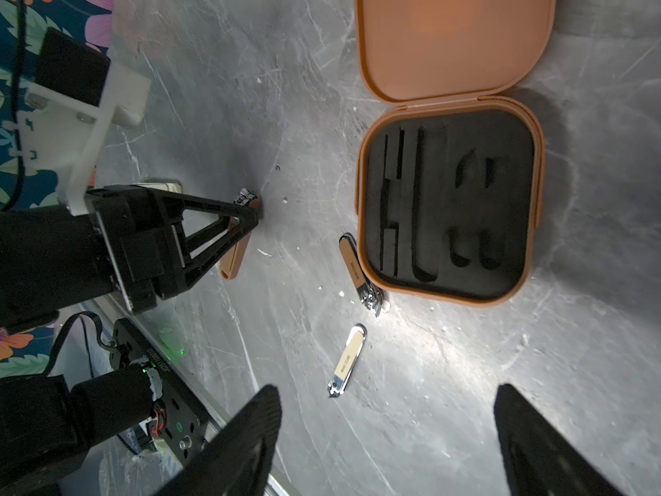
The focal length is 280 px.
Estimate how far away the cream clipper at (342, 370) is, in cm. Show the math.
Physical size ~ 5.9 cm
Endpoints: (332, 396), (362, 325)
Apparent size = sqrt((362 - 332)**2 + (396 - 325)**2) = 77 px
Depth = focal length * physical size / apparent size = 280 * 5.9 / 77 = 21.5 cm
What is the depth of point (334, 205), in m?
0.22
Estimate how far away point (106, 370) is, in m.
0.41
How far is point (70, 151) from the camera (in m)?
0.16
